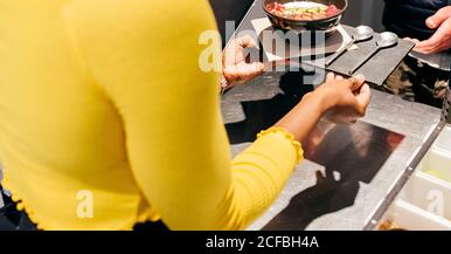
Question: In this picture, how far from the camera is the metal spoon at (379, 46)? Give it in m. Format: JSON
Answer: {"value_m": 1.505}

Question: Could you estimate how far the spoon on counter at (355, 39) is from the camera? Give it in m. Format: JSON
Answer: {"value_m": 1.532}

